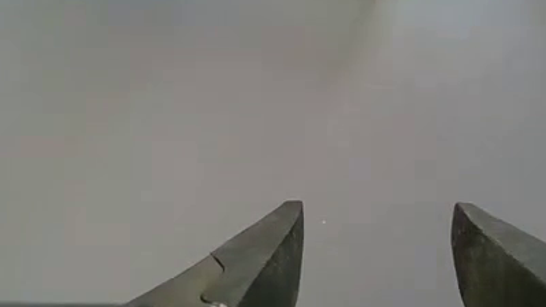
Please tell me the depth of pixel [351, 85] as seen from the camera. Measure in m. 0.268 m
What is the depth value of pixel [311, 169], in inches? 9.9 in
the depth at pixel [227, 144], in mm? 260 mm
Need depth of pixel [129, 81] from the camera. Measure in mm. 277 mm
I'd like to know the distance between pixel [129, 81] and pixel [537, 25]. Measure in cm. 26.5 cm
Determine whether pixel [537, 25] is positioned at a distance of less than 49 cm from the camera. Yes
